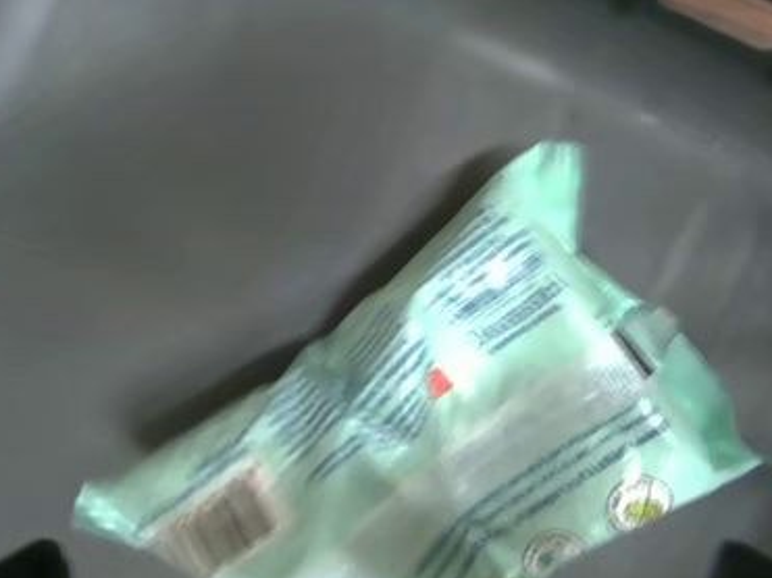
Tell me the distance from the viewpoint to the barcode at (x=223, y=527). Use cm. 13.4 cm
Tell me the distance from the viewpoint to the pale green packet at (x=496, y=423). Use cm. 13.0 cm
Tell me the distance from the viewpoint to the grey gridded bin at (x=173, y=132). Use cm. 15.9 cm
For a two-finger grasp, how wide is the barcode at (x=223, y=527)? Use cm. 1.3 cm
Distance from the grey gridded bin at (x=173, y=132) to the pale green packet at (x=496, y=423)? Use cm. 10.0 cm
